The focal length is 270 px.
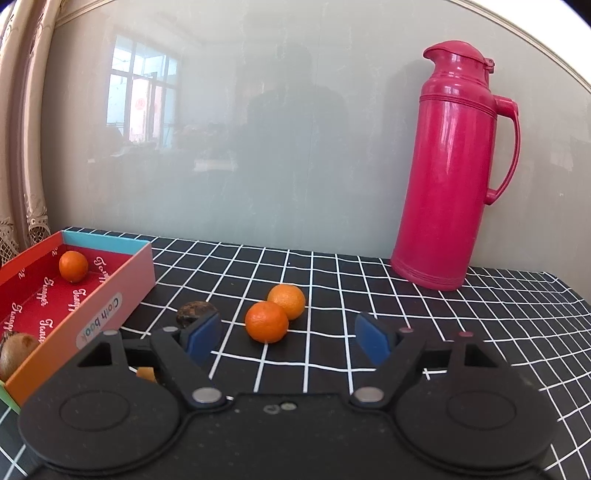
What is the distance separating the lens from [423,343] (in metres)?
0.080

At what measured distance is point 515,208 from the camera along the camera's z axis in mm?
429

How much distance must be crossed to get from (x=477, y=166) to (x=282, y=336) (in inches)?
13.50

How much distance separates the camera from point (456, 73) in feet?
0.908

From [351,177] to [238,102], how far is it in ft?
0.763

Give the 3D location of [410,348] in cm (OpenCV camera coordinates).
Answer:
(3.8, 3.0, 7.7)

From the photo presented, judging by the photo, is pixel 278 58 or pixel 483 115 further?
pixel 278 58

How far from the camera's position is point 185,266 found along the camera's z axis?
374 mm

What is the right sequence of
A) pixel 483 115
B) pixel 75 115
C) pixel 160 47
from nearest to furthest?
pixel 483 115 → pixel 160 47 → pixel 75 115

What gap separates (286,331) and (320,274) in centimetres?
15.5

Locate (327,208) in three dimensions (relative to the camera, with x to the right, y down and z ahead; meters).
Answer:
(0.065, -0.075, 0.469)

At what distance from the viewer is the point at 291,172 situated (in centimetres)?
45.2

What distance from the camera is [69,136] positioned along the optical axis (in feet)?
1.430

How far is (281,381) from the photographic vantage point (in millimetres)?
210

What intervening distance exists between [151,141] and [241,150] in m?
0.183

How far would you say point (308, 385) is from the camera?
0.679ft

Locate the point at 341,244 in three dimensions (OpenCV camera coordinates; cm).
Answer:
(9.3, -1.2, 49.1)

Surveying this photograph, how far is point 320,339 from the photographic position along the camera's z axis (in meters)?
0.263

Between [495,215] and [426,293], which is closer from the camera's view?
[426,293]

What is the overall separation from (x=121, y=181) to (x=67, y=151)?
0.194 meters

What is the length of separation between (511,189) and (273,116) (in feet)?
1.613

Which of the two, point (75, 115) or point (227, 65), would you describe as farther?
point (75, 115)

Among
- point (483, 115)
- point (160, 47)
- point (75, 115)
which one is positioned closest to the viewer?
point (483, 115)
